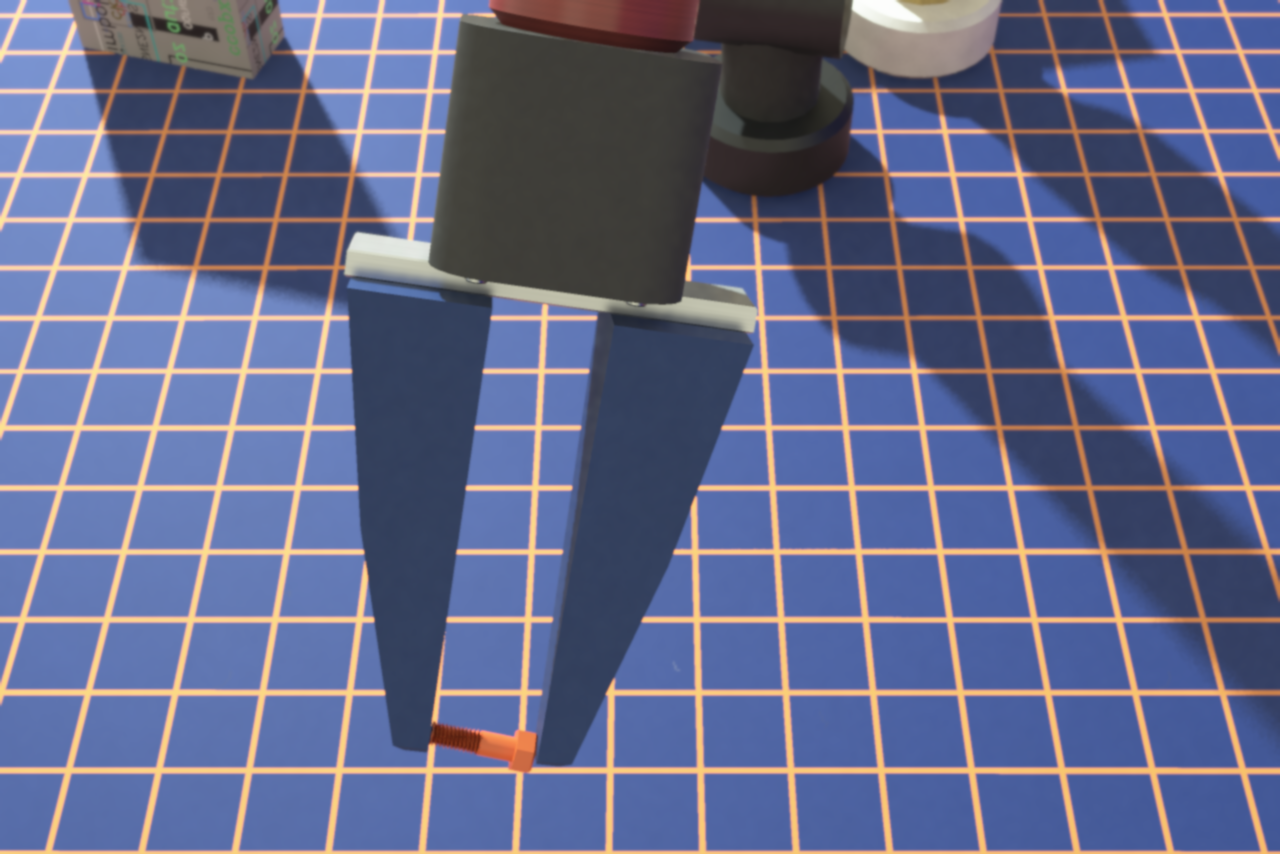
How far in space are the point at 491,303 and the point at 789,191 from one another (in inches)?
18.31

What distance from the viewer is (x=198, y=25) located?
846 mm

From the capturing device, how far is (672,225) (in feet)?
1.131

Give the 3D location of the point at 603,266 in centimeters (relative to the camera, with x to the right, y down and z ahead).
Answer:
(-0.8, -3.3, 34.4)

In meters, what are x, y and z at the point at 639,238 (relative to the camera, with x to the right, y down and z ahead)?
(0.000, -0.039, 0.343)

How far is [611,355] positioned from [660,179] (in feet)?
0.129

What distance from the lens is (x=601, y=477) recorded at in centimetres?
36.5

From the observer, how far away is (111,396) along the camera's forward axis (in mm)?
720

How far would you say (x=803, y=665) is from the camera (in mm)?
630

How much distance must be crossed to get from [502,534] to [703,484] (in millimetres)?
86

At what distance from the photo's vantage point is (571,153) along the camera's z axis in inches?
13.27

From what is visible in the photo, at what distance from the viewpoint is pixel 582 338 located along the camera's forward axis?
2.435 feet

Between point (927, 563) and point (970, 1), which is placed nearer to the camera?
point (927, 563)

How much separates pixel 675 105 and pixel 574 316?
1.367 feet

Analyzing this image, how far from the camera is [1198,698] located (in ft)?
2.036

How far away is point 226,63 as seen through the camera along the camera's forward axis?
860mm

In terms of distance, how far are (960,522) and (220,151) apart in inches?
16.14

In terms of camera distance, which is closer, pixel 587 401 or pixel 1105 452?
pixel 587 401

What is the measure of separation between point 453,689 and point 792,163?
0.309m

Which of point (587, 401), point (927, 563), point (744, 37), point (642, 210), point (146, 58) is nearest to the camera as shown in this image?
point (642, 210)

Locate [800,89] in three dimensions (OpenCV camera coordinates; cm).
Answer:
(7.5, -15.7, 77.6)

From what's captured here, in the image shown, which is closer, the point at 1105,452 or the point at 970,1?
the point at 1105,452

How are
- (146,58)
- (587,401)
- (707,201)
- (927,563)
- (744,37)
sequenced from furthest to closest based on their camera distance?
(146,58) > (707,201) > (744,37) > (927,563) > (587,401)
